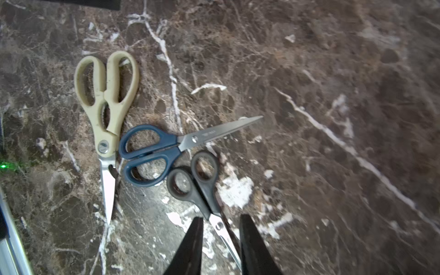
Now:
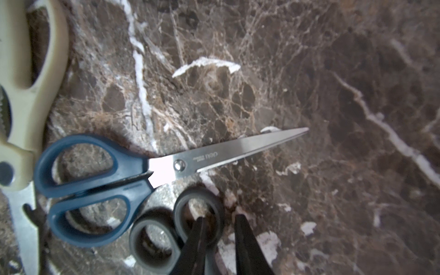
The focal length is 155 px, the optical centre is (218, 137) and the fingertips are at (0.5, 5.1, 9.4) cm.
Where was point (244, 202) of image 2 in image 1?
[231, 159]
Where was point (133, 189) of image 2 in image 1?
[170, 152]
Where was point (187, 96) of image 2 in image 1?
[198, 103]
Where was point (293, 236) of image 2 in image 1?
[260, 179]
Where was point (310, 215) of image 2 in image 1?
[269, 166]
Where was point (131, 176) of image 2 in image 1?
[169, 145]
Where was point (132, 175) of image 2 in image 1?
[170, 145]
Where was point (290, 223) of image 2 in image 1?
[258, 171]
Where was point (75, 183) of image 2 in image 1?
[139, 149]
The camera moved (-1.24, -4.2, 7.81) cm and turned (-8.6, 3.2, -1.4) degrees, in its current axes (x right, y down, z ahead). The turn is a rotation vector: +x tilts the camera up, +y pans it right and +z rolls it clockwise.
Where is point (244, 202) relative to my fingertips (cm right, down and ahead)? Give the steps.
Same point in image 1: (231, 159)
Lens distortion: small
With the camera's turn undone = (231, 159) rotated by (8.6, -3.2, 1.4) degrees = (222, 136)
Disparity in y = 136 - 202 = -66 px
Pixels from centre = 136 - 137 = -1 px
Depth = (focal length * move down - pixels from centre * move ahead) / disparity = (155 * (-4.2) - (-1) * 7.81) / (-66) = (-651 - (-7.81)) / (-66) = -643.19 / (-66) = 9.7 cm
Right of the camera: about 1.7 cm
Down from the camera: about 3.8 cm
Offset = (right, down, depth) - fingertips = (1.7, 3.8, 9.7) - (0.5, 5.1, 9.4) = (1.2, -1.3, 0.3) cm
Would closing now pinch that exact spot? maybe
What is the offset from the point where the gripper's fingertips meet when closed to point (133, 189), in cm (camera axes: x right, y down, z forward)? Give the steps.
Same point in image 1: (170, 152)
Lens distortion: small
With the camera's turn undone = (170, 152) rotated by (8.6, -3.2, 1.4) degrees = (160, 127)
Disparity in y = 127 - 189 = -62 px
Pixels from centre = 127 - 137 = -10 px
Depth = (focal length * move down - pixels from centre * move ahead) / disparity = (155 * (-4.2) - (-10) * 7.81) / (-62) = (-651 - (-78.1)) / (-62) = -572.9 / (-62) = 9.2 cm
Right of the camera: about -5.0 cm
Down from the camera: about 2.9 cm
Offset = (right, down, depth) - fingertips = (-5.0, 2.9, 9.2) - (0.5, 5.1, 9.4) = (-5.5, -2.2, -0.2) cm
Would closing now pinch that exact spot? no
